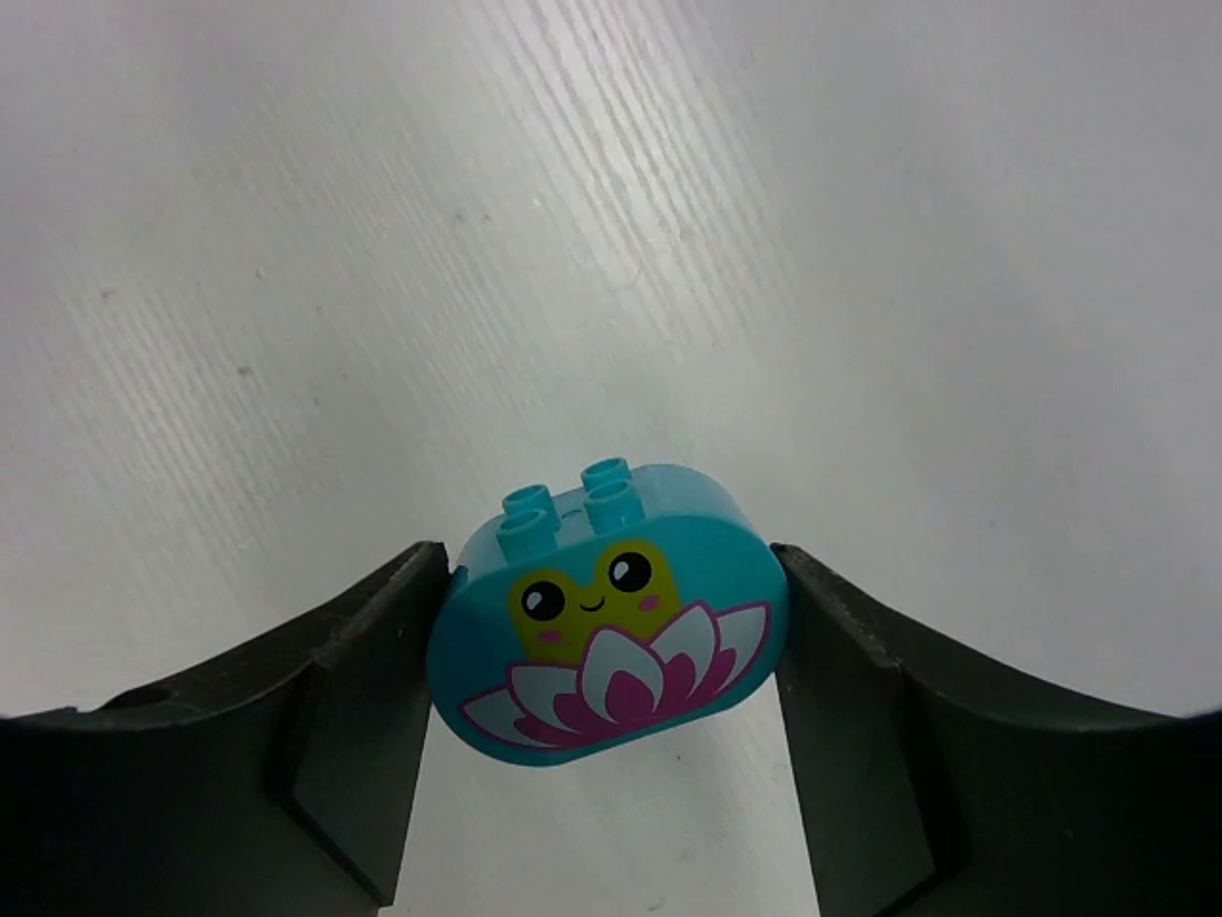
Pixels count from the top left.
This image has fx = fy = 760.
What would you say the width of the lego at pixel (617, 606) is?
6.0 centimetres
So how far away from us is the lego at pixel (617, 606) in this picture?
12.3 centimetres
